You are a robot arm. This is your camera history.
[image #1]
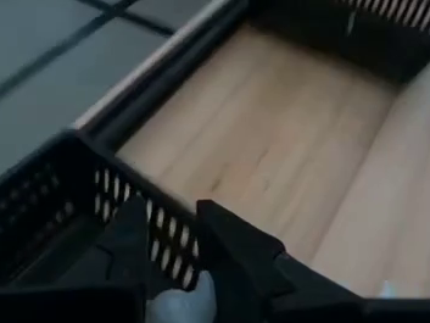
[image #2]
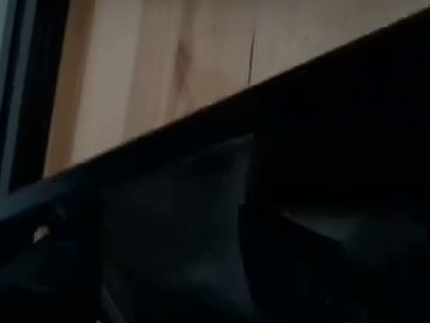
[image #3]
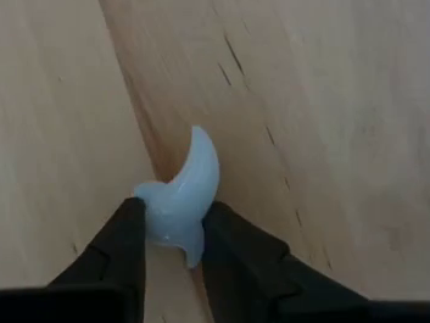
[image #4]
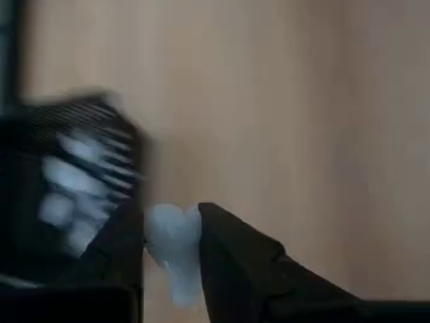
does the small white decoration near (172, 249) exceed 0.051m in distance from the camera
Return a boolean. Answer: true
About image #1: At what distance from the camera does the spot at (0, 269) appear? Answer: 0.186m
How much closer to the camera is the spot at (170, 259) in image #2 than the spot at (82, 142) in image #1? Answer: 0.039m
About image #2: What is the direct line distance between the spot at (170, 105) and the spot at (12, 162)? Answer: 0.071m
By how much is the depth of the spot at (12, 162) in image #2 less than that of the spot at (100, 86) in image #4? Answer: 0.130m
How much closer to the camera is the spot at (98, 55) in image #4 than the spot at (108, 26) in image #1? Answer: 1.415m
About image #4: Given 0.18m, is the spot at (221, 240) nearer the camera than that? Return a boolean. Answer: true
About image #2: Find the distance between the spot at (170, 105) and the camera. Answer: 0.154m
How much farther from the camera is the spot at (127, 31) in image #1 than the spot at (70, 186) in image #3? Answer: 1.594m
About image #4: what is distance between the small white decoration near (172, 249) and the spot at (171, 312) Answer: 0.126m
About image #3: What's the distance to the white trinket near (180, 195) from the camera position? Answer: 0.096m
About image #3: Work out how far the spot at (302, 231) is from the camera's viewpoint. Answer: 0.103m
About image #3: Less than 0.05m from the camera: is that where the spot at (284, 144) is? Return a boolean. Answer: false
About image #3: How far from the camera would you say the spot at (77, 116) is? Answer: 0.097m
